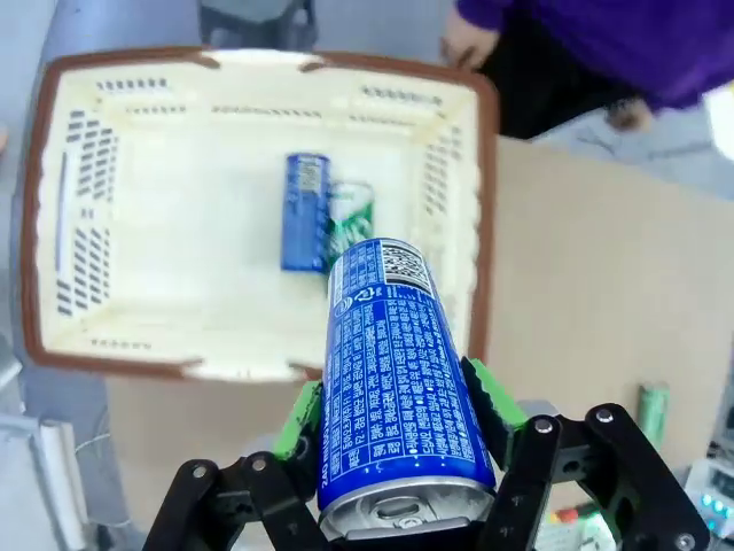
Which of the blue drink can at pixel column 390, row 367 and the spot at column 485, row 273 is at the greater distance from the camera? spot at column 485, row 273
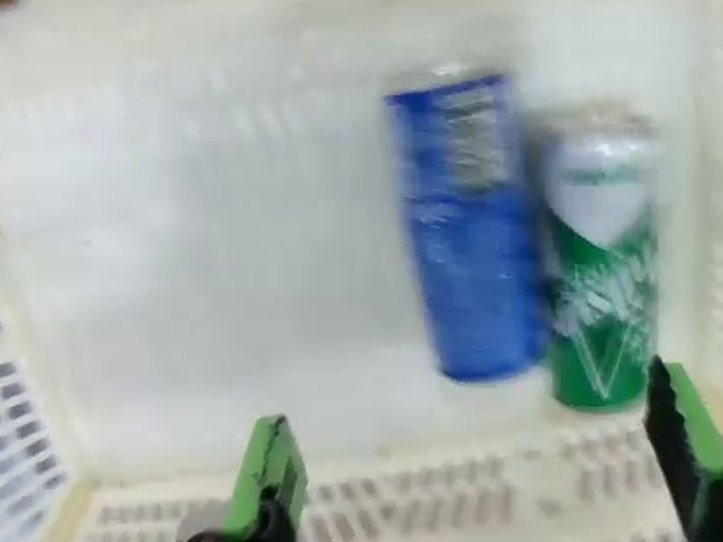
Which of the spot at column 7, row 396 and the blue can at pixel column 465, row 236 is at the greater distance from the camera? spot at column 7, row 396
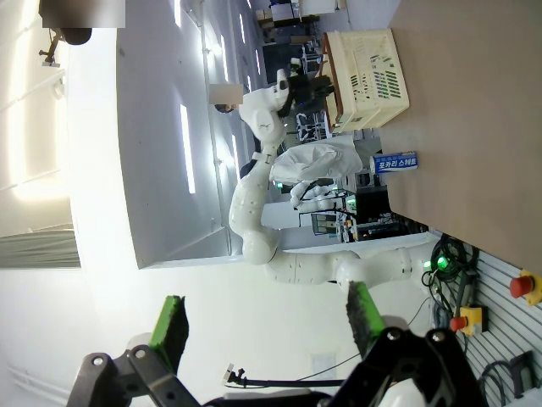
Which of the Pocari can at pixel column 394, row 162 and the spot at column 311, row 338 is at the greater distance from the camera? spot at column 311, row 338
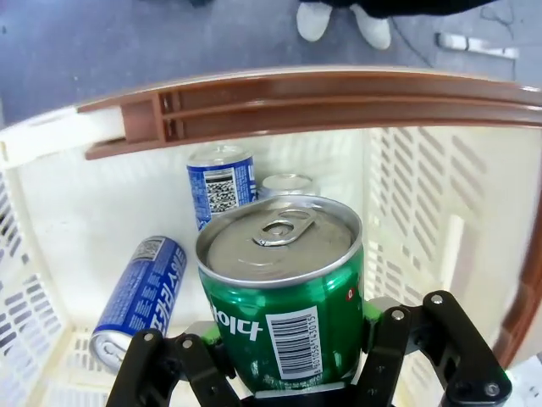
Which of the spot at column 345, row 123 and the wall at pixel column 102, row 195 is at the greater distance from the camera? wall at pixel column 102, row 195
